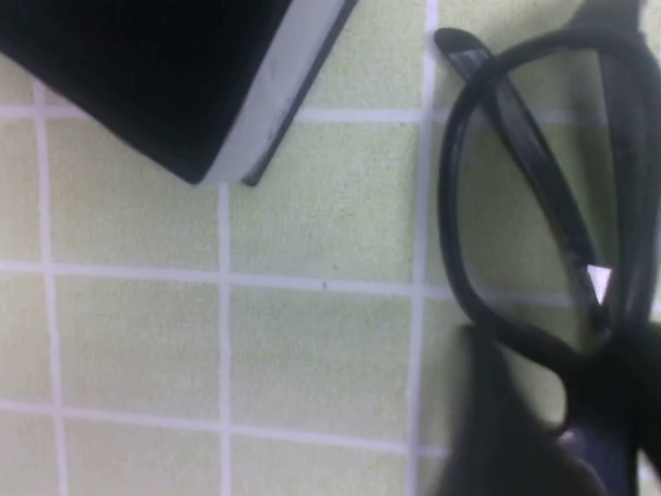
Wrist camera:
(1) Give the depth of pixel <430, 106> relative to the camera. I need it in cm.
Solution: ~14.1 centimeters.
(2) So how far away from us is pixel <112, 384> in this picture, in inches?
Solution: ~6.8 inches.
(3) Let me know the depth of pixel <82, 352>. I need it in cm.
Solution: ~17.2 centimeters.
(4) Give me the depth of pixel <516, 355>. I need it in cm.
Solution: ~15.0 centimeters.
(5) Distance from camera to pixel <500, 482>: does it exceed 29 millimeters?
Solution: Yep.
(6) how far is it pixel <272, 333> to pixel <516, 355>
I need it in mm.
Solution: ~60 millimeters.
